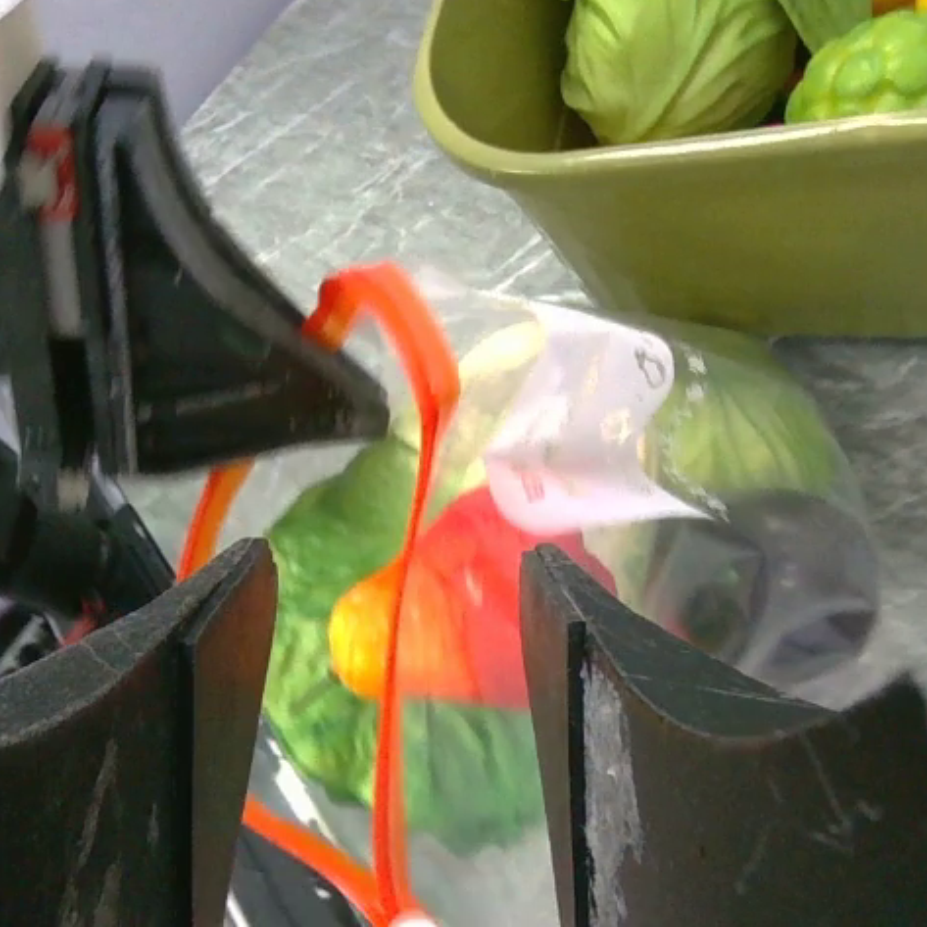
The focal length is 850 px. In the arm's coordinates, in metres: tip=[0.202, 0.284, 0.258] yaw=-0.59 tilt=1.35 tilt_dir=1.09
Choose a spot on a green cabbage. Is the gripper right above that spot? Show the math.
Green cabbage: pixel (679, 49)
Going straight down, the gripper lands at: (682, 738)
Error right in the picture ~ 0.053 m
Error up in the picture ~ 0.252 m
Picture right, in the arm's axes = (cos(yaw), sin(yaw)) = (cos(-0.59), sin(-0.59)) = (0.831, -0.556)
Picture up, in the arm's axes = (-sin(yaw), cos(yaw)) = (0.556, 0.831)
Move = error right * picture right + error up * picture up = 0.053 * (0.831, -0.556) + 0.252 * (0.556, 0.831) = (0.184, 0.180) m
New position = tip + move = (0.202, 0.284) + (0.184, 0.180) = (0.386, 0.464) m
Distance to move = sqrt(0.184**2 + 0.180**2) = 0.257 m
Lined up (within 0.02 m)? 0.257 >= 0.02, so no
